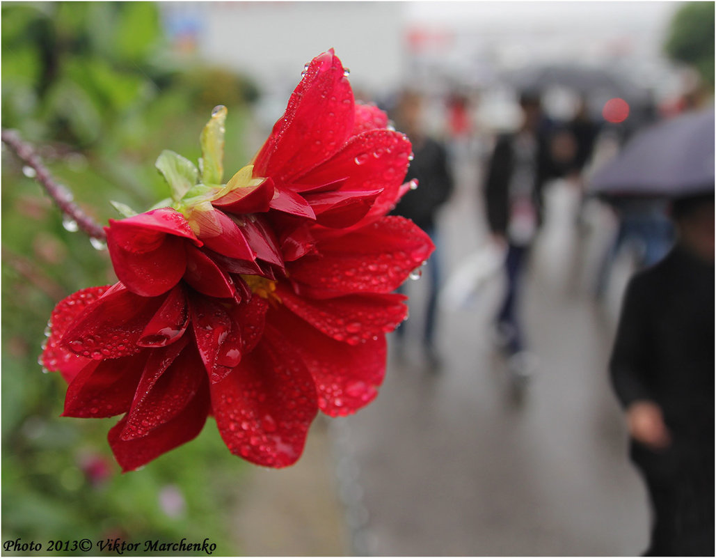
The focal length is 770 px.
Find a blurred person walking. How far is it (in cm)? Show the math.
Position in the image: (516, 215)
Endpoints: (510, 370), (524, 93)
Size in pixels = sqrt((524 - 510)**2 + (370 - 93)**2) = 277 px
Physical size ~ 145.1 cm
Distance = focal length * physical size / size in pixels = 770 * 145.1 / 277 = 403.3 cm
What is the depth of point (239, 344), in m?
1.455
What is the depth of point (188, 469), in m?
3.075
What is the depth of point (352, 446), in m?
3.526
